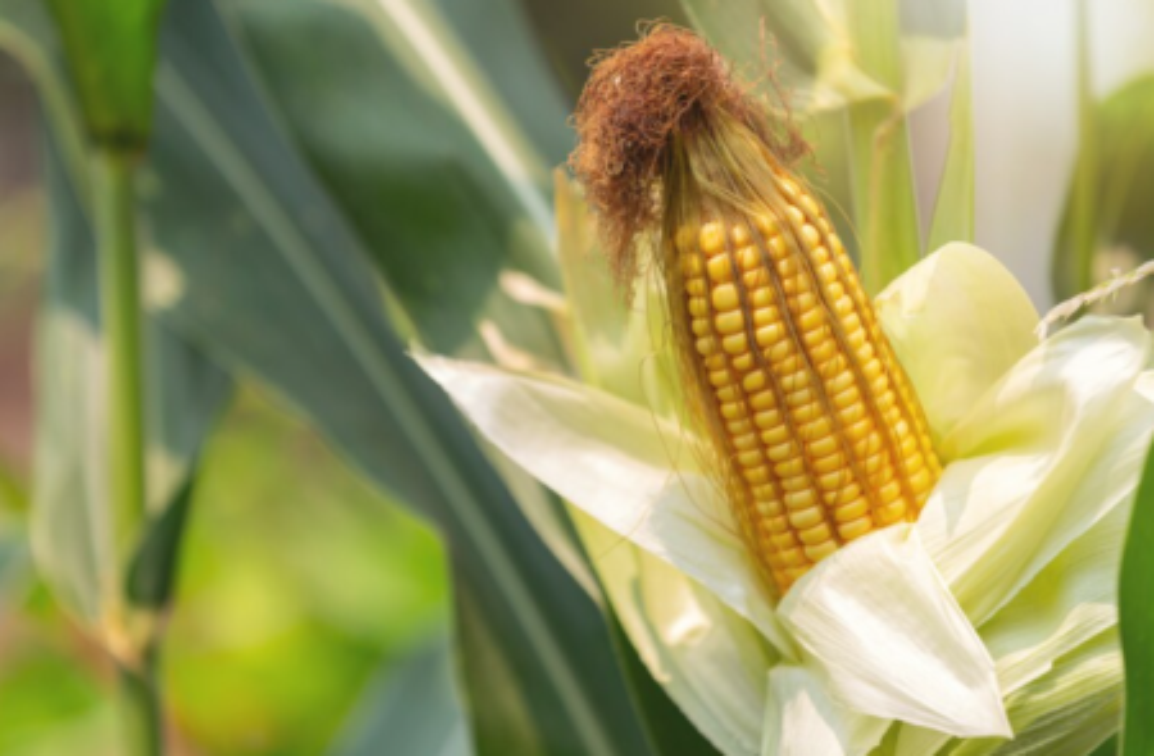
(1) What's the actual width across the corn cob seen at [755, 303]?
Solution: 5.4cm
